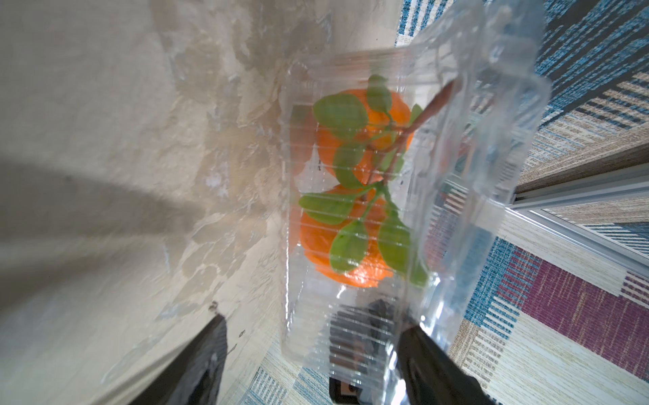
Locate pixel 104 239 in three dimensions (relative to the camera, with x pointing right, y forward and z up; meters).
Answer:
(-0.064, 0.069, -0.012)

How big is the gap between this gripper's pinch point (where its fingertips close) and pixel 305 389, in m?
0.695

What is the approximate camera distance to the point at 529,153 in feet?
1.382

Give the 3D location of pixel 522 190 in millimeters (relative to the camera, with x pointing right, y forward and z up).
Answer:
(499, 541, 13)

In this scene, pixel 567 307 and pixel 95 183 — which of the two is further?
pixel 567 307

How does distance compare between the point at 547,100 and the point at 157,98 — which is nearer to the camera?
the point at 157,98

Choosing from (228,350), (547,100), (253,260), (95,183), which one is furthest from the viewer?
(547,100)

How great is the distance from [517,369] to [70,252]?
0.817 m

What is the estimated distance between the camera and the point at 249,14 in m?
0.080

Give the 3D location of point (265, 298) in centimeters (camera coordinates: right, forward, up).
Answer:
(-6.3, 29.2, -12.3)

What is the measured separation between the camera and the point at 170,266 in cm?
10.1

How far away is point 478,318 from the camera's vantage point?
56.5 cm

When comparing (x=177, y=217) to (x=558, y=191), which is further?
(x=558, y=191)

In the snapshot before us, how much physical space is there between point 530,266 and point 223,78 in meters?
0.777

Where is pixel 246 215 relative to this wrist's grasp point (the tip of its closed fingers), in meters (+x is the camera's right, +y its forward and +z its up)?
(-0.043, 0.049, 0.039)

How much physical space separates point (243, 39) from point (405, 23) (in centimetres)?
31.3

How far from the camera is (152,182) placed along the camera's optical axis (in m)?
0.075

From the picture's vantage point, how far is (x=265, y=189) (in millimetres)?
152

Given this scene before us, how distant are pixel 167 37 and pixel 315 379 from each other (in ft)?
2.500

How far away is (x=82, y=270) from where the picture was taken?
0.067m

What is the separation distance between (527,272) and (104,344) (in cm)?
78.7

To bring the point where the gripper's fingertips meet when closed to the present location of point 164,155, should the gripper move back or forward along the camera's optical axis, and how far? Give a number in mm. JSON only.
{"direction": "back", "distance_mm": 20}

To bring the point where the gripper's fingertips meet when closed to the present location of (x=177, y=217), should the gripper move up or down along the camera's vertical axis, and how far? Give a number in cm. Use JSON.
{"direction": "up", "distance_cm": 4.2}

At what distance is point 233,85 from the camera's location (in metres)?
0.088

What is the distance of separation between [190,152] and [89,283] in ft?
0.163

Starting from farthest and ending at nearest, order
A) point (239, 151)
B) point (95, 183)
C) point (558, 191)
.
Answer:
point (558, 191) > point (239, 151) > point (95, 183)

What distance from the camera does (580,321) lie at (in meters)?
0.536
